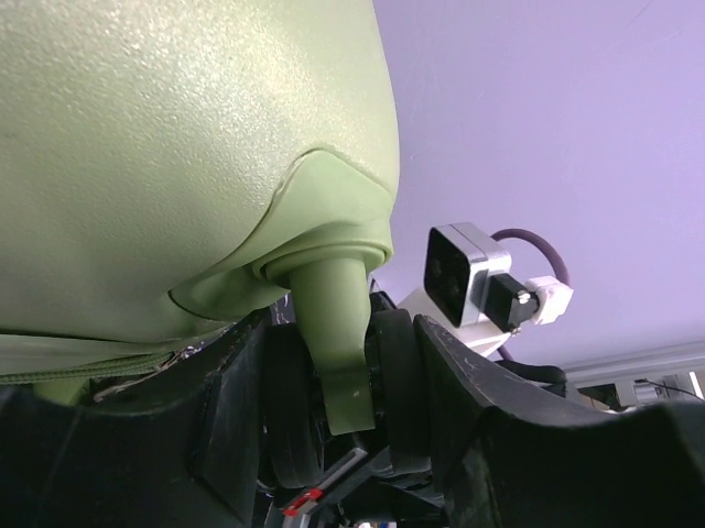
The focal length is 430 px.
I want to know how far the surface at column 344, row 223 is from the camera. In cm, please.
Depth: 12.2 cm.
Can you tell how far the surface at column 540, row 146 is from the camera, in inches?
Around 20.2 in.
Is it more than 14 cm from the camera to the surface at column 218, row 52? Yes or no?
no
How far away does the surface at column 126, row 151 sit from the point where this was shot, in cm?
Estimated at 8.2 cm.
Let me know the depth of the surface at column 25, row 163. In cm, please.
7.8 cm from the camera.
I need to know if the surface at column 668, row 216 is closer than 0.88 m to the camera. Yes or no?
yes
